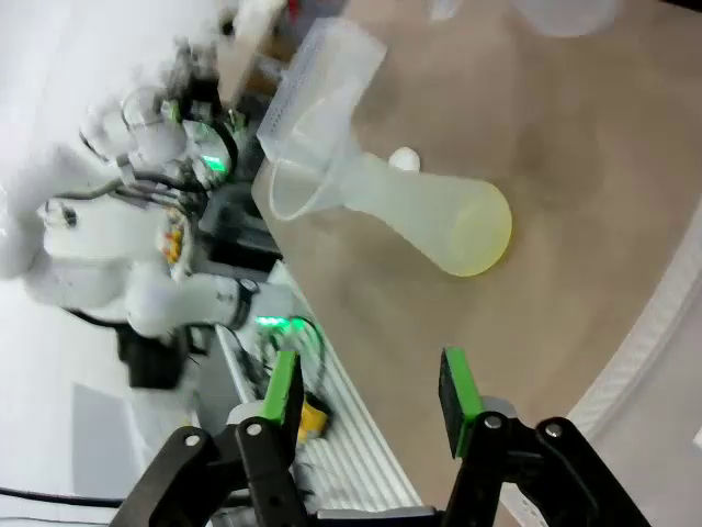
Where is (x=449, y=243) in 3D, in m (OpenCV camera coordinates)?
(0.088, -0.025, 0.356)

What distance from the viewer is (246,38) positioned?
58.51 inches

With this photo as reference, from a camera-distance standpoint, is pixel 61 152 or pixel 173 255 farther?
pixel 173 255

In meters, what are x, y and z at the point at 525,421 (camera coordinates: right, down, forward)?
(0.160, 0.140, 0.326)

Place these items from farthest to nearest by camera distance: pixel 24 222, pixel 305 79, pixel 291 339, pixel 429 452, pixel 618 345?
1. pixel 291 339
2. pixel 305 79
3. pixel 24 222
4. pixel 429 452
5. pixel 618 345

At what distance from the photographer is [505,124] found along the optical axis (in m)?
0.406

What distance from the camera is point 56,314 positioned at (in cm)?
225.1

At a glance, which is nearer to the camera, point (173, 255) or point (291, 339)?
point (291, 339)

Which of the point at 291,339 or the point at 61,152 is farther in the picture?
the point at 291,339

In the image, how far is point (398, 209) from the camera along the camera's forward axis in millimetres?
320

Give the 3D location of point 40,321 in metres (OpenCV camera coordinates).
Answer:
(-2.189, 0.353, 2.133)

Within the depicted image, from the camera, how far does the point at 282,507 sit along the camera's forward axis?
0.074 metres

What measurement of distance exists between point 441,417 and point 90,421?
3.805 ft

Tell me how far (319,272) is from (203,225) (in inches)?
58.53

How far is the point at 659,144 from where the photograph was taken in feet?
0.861

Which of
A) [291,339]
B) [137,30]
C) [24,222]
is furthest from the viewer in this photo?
[137,30]

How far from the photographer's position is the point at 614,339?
0.279 metres

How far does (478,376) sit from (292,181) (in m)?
0.260

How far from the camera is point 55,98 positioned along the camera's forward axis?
2.812m

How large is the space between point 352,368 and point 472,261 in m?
0.242

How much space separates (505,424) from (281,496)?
0.203 ft

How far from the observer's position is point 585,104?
0.327 meters

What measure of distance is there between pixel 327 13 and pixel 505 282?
11.173 feet
